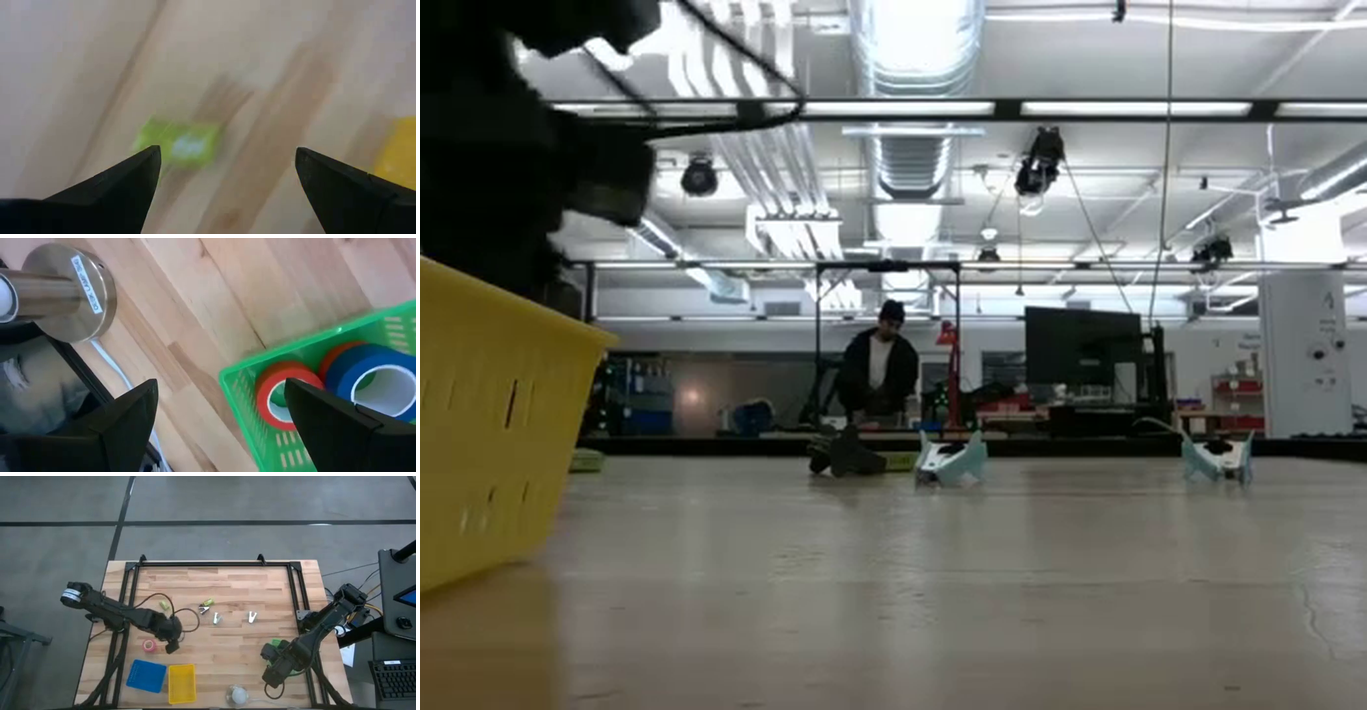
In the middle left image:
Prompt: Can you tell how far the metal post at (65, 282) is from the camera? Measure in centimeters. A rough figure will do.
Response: 20 centimeters

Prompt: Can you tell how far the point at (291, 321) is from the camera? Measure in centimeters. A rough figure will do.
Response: 20 centimeters

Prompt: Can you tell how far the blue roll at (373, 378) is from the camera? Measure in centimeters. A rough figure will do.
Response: 19 centimeters

